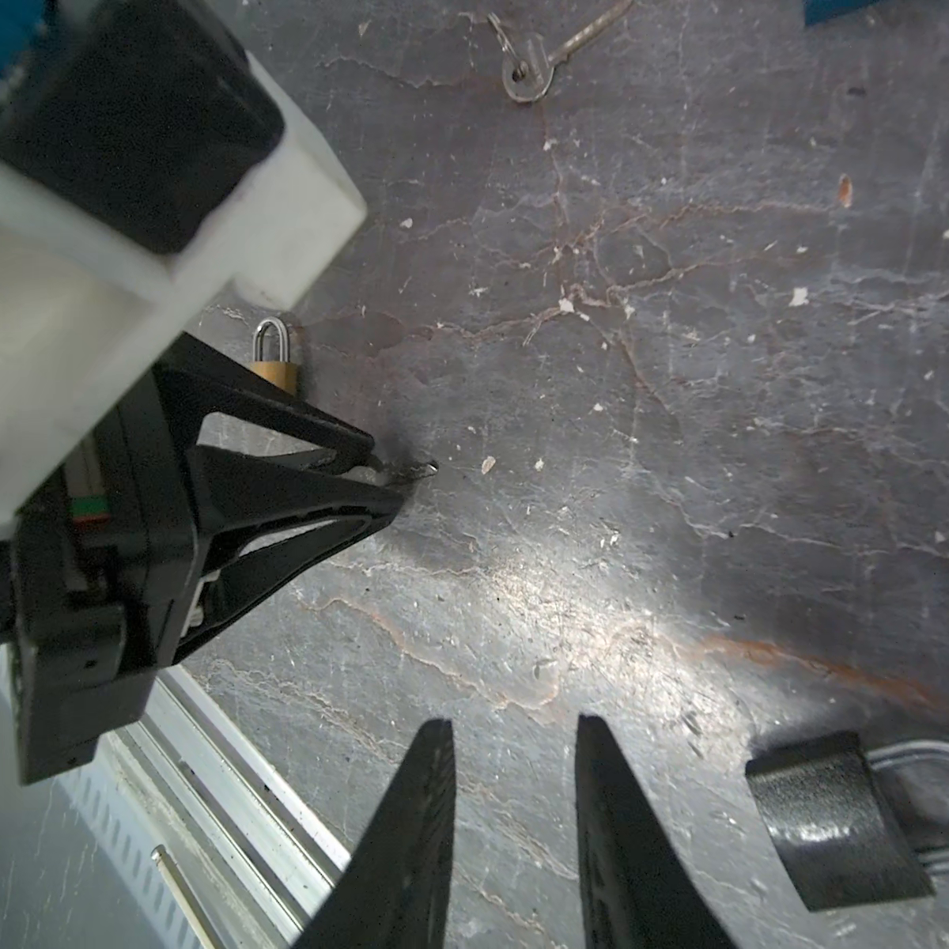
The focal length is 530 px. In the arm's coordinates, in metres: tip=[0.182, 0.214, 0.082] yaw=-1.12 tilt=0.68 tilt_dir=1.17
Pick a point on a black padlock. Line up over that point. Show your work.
Black padlock: pixel (837, 829)
Spot straight below the gripper: (625, 642)
Offset right in the image ~ 0.054 m
Offset up in the image ~ -0.032 m
Image right, in the arm's axes = (cos(yaw), sin(yaw)) = (cos(-1.12), sin(-1.12)) = (0.436, -0.900)
Image up, in the arm's axes = (-sin(yaw), cos(yaw)) = (0.900, 0.436)
Move = offset right * image right + offset up * image up = 0.054 * (0.436, -0.900) + (-0.032) * (0.900, 0.436) = (-0.005, -0.063) m
Goal = tip + move = (0.182, 0.214) + (-0.005, -0.063) = (0.177, 0.151) m
Distance to move = sqrt((-0.005)**2 + (-0.063)**2) = 0.063 m
Lined up already (within 0.02 m)? 0.063 >= 0.02, so no
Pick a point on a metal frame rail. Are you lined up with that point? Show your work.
Metal frame rail: pixel (228, 781)
Spot straight below the gripper: (625, 642)
Offset right in the image ~ -0.190 m
Offset up in the image ~ -0.087 m
Image right, in the arm's axes = (cos(yaw), sin(yaw)) = (cos(-1.12), sin(-1.12)) = (0.436, -0.900)
Image up, in the arm's axes = (-sin(yaw), cos(yaw)) = (0.900, 0.436)
Move = offset right * image right + offset up * image up = -0.190 * (0.436, -0.900) + (-0.087) * (0.900, 0.436) = (-0.161, 0.133) m
Goal = tip + move = (0.182, 0.214) + (-0.161, 0.133) = (0.021, 0.347) m
Distance to move = sqrt((-0.161)**2 + 0.133**2) = 0.209 m
Lined up (within 0.02 m)? 0.209 >= 0.02, so no
